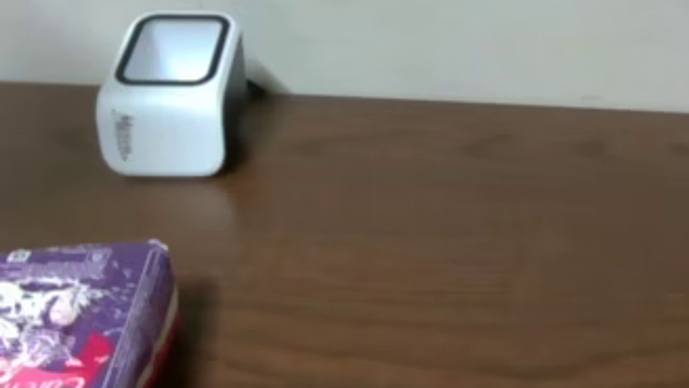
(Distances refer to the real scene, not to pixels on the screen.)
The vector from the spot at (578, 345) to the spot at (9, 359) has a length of 25.0 cm.
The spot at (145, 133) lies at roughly 48.7 cm from the camera.
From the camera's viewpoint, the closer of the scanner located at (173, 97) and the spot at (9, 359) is the spot at (9, 359).
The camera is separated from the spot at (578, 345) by 33.2 cm.
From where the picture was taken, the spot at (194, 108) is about 47.7 cm away.
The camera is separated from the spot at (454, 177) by 48.5 cm.
